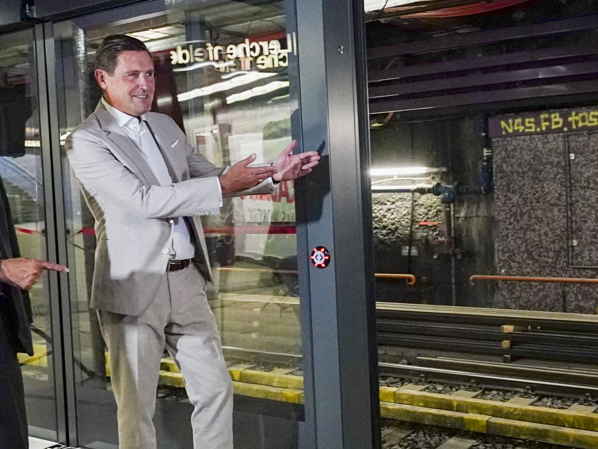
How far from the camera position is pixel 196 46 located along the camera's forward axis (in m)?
4.23

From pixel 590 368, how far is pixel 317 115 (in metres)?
5.10

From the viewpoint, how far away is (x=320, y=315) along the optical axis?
3.58m

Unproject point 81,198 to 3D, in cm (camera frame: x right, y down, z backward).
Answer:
(-125, -15, -469)

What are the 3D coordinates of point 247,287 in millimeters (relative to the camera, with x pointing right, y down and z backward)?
(-274, 339, -4336)

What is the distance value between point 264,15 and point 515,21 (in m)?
6.00

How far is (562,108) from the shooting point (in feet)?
31.3

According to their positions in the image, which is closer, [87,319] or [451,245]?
[87,319]

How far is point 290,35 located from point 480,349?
530cm

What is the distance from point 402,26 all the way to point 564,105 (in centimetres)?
227

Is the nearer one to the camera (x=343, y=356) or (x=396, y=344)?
(x=343, y=356)

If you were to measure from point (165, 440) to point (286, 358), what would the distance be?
81 cm

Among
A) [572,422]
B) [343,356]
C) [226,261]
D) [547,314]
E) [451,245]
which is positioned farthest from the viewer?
[451,245]

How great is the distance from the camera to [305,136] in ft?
11.7

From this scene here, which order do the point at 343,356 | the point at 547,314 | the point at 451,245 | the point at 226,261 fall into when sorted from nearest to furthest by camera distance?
the point at 343,356 → the point at 226,261 → the point at 547,314 → the point at 451,245

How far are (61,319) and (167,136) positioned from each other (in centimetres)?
181

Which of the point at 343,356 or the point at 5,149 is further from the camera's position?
the point at 5,149

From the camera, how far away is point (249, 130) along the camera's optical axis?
4.11 m

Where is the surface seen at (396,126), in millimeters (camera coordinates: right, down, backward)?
(1476, -1471, -11740)

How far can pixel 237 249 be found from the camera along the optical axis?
4347 mm

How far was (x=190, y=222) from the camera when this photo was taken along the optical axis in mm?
3362

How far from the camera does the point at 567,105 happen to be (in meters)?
9.49

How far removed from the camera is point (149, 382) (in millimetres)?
3272
